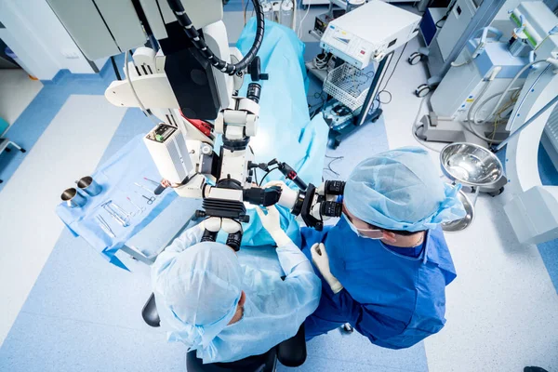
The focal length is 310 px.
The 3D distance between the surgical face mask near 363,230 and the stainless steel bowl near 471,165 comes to 1.1m.
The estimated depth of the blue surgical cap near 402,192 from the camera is 0.7m.
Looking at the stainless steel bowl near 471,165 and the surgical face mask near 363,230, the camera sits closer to the surgical face mask.
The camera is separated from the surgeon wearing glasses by 0.8m.
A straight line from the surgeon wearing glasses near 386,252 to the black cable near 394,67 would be 1.7m long.
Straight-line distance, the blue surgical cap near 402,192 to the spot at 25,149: 2.2m.
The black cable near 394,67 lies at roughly 2.1m from the camera.
